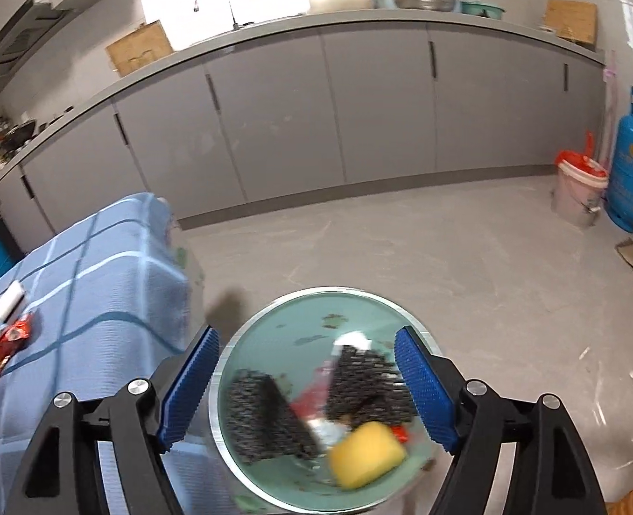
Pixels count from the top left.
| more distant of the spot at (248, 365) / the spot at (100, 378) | The spot at (248, 365) |
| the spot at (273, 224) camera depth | 1183mm |
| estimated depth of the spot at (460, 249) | 891mm |
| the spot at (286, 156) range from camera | 1072mm |
